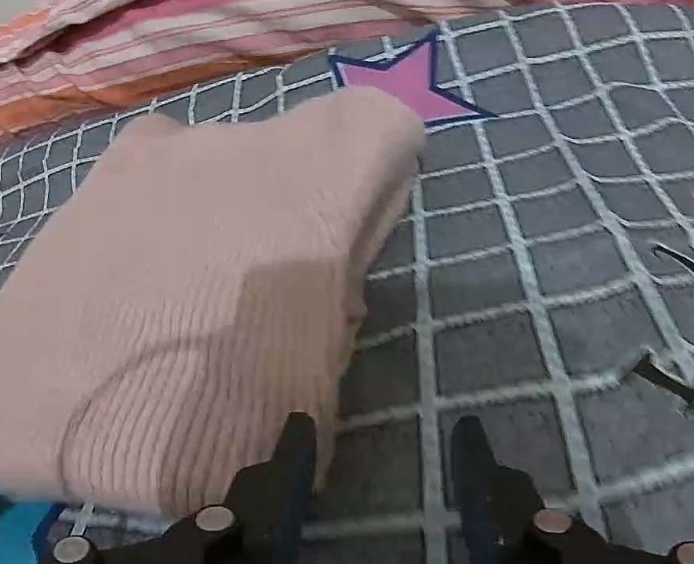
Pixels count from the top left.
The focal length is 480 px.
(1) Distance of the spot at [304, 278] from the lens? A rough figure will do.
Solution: 16 cm.
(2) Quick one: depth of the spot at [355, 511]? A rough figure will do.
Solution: 13 cm.
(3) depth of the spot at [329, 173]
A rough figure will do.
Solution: 20 cm.
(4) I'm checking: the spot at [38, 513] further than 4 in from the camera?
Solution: Yes.
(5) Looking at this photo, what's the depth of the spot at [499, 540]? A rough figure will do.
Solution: 7 cm.
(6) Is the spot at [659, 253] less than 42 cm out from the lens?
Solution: Yes.
